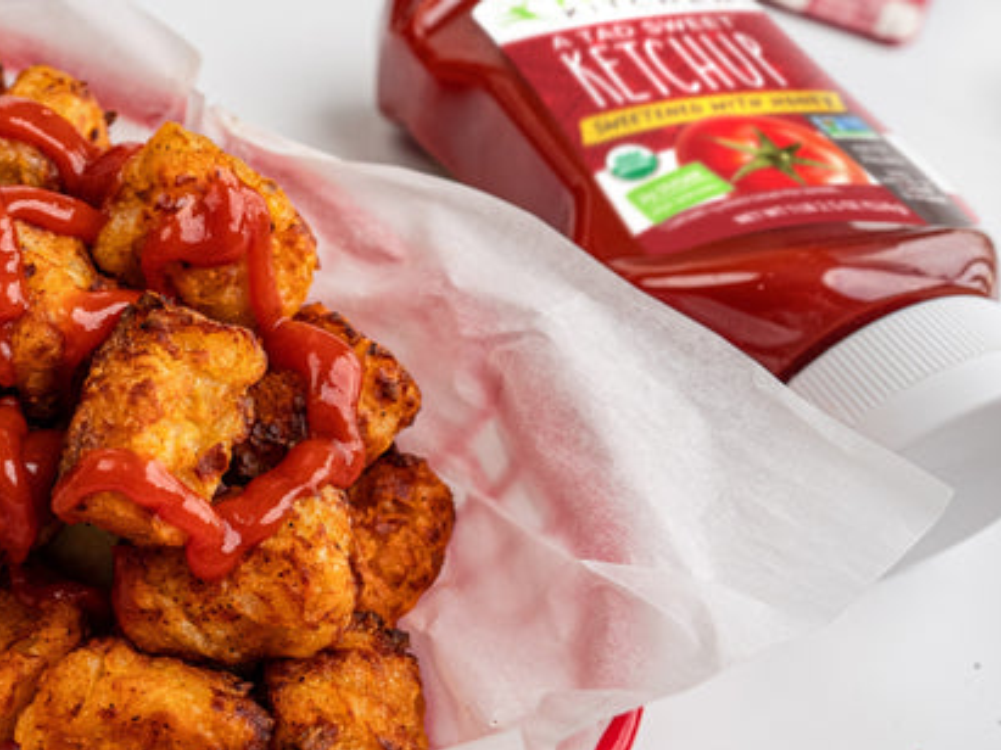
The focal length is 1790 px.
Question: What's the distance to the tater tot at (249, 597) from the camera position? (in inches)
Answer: The depth is 9.2 inches.

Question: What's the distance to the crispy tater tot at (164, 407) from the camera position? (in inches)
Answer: The depth is 9.0 inches.

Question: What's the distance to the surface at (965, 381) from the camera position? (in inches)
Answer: The depth is 10.8 inches.

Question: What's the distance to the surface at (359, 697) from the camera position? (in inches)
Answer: The depth is 9.3 inches.

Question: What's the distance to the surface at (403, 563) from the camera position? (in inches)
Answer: The depth is 10.1 inches.

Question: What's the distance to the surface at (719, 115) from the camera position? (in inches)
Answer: The depth is 12.5 inches.

